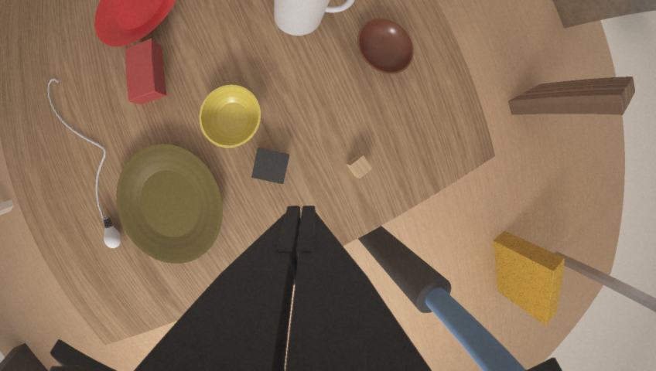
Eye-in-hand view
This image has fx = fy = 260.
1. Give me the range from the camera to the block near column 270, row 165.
36.1 cm
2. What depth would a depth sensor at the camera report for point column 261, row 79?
35.8 cm
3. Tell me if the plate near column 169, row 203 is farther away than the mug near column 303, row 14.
Yes
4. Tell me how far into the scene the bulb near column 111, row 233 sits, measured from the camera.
31.8 cm
